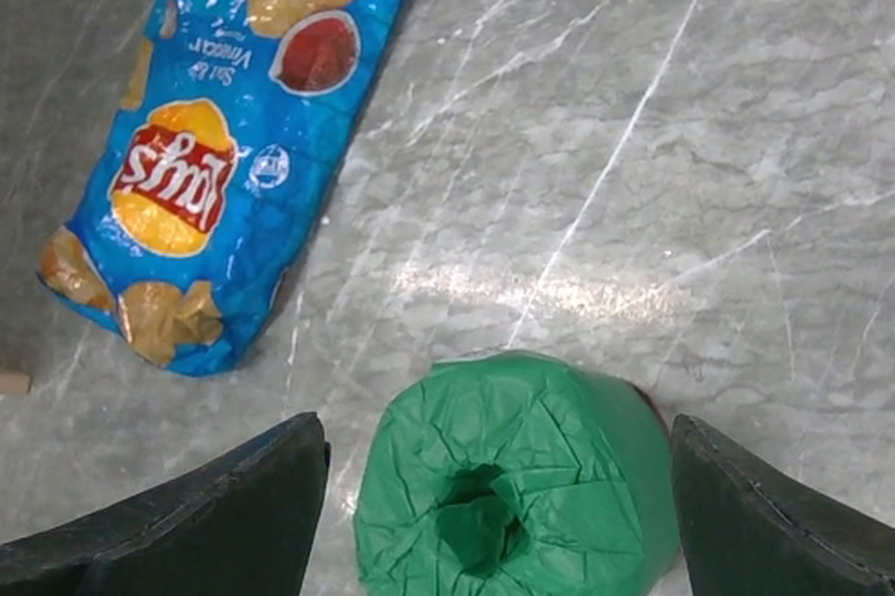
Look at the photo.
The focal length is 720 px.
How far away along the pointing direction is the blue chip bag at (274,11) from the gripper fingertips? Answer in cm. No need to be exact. 34
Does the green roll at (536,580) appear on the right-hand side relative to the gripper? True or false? true
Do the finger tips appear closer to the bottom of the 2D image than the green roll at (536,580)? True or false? false
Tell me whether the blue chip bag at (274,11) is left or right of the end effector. left
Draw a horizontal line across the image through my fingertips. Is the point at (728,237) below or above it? above
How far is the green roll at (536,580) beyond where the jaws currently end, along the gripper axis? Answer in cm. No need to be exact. 1
